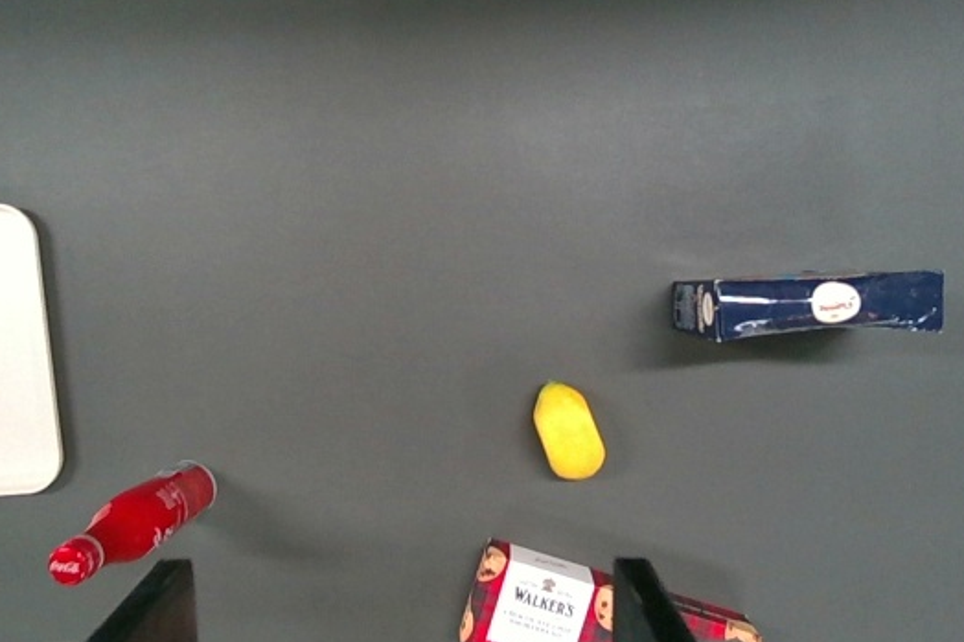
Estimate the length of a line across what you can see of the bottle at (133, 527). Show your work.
True size ≈ 4.8 cm
Opposite edges: (113, 498), (150, 551)
Size in the image = √((150 − 113)² + (551 − 498)²) = 65 px
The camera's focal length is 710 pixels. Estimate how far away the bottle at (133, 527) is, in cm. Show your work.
Depth = focal length × true size / size in the image = 710 × 4.8 / 65 = 52.4 cm
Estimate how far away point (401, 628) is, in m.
0.633
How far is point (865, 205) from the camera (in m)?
0.592
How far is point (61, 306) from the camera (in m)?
0.636
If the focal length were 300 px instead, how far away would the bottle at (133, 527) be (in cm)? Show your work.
Depth = focal length × true size / size in the image = 300 × 4.8 / 65 = 22.2 cm
